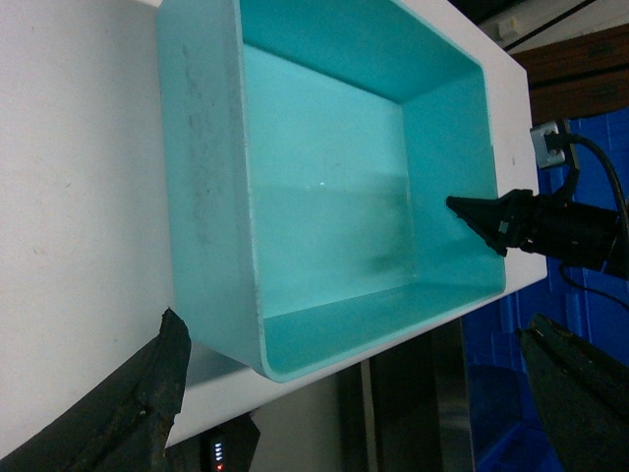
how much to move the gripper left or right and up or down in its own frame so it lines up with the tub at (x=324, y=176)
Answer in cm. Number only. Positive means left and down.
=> (0.6, 6.0)
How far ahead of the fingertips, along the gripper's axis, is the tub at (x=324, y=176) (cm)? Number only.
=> 26.9
